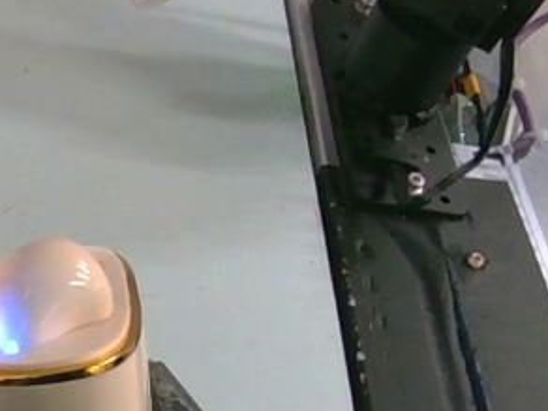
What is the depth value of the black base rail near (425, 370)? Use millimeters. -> 419 millimeters
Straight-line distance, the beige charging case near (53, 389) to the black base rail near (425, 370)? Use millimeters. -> 354 millimeters
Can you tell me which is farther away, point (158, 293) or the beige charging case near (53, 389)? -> Point (158, 293)
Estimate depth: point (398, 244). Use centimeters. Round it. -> 47 centimeters
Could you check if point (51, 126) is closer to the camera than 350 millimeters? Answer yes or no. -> No
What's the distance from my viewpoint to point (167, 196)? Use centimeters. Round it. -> 44 centimeters
